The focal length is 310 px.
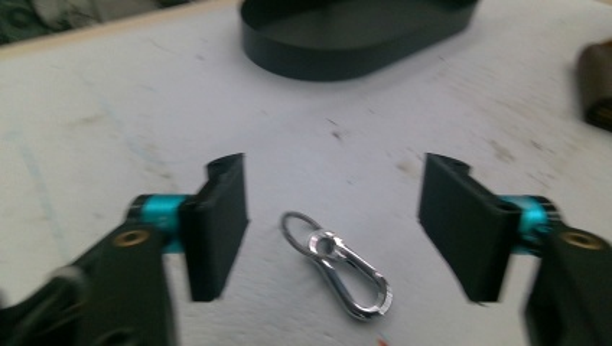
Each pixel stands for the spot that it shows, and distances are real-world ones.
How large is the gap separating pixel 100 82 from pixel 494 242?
29.4cm

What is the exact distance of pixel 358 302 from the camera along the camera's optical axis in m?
0.146

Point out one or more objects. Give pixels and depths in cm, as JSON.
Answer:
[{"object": "silver carabiner clip", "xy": [335, 263], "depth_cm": 15.8}]

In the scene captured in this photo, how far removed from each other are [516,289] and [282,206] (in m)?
0.126

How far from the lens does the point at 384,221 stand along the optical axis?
17.6cm

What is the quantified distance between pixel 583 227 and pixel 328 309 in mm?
157

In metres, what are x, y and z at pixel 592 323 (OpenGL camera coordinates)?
(0.045, -0.024, -0.050)

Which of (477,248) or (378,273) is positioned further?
(378,273)

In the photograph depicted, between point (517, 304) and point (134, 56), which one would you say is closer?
point (517, 304)

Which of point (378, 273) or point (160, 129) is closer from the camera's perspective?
point (378, 273)

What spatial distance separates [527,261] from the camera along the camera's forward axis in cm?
16.3

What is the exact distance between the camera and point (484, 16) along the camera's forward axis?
1.250 ft

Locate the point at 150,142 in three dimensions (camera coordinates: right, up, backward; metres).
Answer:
(-0.105, 0.021, -0.211)

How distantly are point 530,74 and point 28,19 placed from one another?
1.588 metres

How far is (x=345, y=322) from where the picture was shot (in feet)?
0.458

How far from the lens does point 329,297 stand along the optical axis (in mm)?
147

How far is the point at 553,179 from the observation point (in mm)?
203

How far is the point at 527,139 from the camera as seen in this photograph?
0.229m
